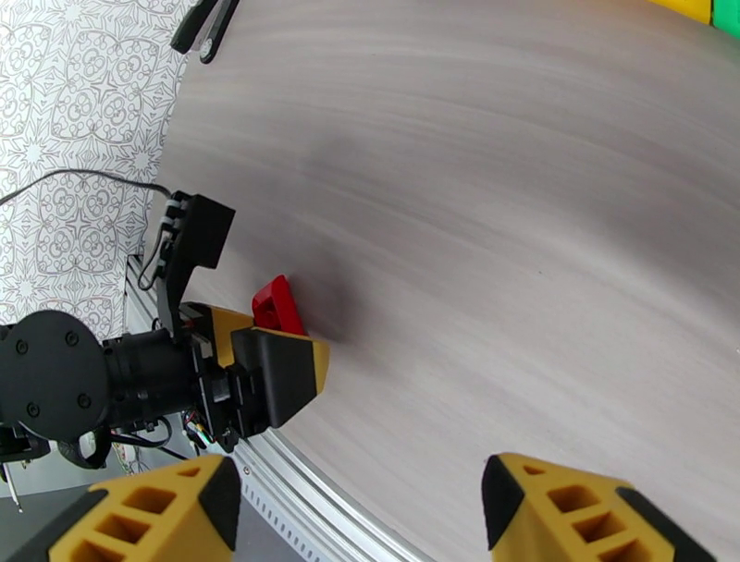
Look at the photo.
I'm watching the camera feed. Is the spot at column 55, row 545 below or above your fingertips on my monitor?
Below
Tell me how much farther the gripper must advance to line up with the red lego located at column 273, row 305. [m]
About 0.207m
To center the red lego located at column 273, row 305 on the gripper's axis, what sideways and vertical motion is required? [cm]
Left: 7.8cm, down: 7.1cm
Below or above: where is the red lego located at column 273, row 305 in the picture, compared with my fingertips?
Above
